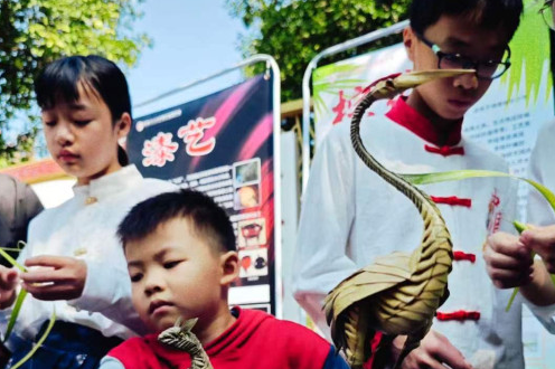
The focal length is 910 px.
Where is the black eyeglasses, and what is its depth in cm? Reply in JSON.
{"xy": [468, 62], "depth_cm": 140.9}
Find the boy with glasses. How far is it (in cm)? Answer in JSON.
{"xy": [471, 208], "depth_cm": 149.5}
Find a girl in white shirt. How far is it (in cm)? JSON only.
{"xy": [75, 234], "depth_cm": 160.1}
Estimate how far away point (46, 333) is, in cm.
155.3
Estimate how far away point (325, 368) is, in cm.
146.4
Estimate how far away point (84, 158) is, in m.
1.622
